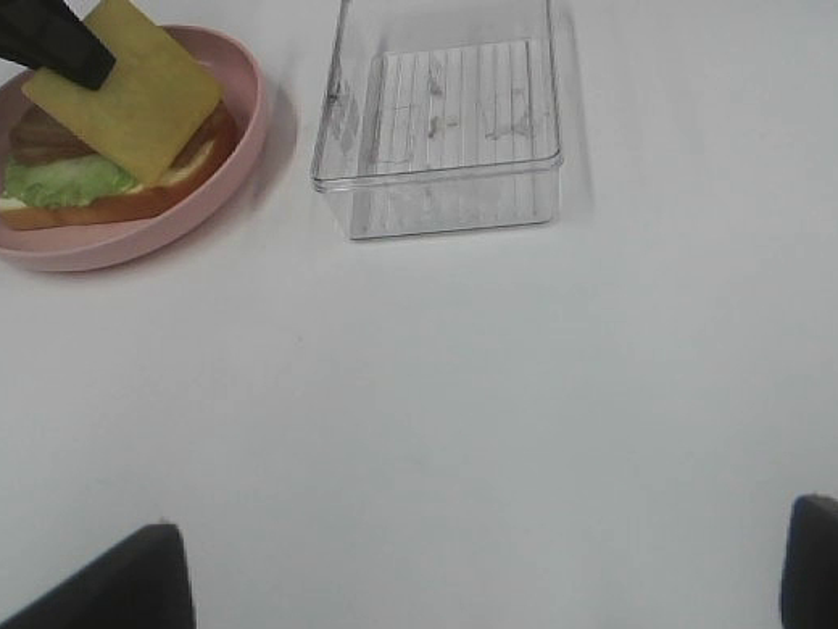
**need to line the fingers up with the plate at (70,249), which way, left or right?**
left

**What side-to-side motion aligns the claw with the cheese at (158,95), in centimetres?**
left 16.9 centimetres

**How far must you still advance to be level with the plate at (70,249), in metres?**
0.335 metres

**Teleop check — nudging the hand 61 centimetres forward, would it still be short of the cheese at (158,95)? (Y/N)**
N

